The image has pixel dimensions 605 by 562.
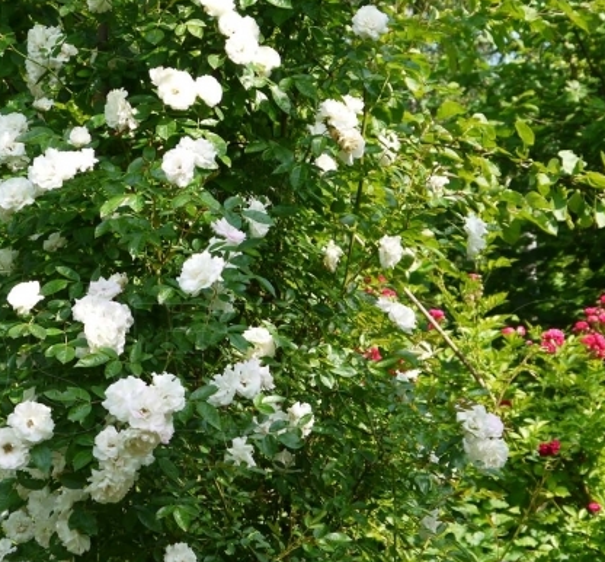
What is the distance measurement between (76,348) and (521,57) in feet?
13.9

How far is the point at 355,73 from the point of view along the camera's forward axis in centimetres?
217

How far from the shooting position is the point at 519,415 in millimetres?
3305

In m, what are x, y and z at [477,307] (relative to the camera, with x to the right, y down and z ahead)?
(0.49, 0.08, 3.39)

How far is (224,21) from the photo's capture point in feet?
6.46

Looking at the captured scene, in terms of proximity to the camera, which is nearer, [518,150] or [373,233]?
[373,233]

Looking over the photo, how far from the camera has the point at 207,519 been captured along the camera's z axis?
183 centimetres

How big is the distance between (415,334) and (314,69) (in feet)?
2.18

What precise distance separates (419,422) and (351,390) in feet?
0.44

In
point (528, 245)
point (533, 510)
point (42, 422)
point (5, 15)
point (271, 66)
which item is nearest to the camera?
point (42, 422)

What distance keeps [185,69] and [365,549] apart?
89 centimetres

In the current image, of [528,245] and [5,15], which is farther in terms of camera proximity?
[528,245]

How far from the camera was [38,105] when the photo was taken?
2.09 m

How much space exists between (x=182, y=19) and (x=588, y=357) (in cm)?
172

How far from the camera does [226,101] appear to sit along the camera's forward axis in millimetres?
2163

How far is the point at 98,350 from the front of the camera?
5.69 ft

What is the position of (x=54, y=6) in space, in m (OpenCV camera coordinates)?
(-0.50, -0.55, 2.39)

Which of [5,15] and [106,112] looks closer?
[106,112]

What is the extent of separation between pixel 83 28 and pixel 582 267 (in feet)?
11.8

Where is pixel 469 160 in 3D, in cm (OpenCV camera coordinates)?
(35, -25, 251)

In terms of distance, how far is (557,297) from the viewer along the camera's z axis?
17.0ft

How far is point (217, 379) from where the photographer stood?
1852 millimetres

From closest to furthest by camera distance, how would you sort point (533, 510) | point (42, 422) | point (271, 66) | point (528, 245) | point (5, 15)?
point (42, 422) < point (271, 66) < point (5, 15) < point (533, 510) < point (528, 245)
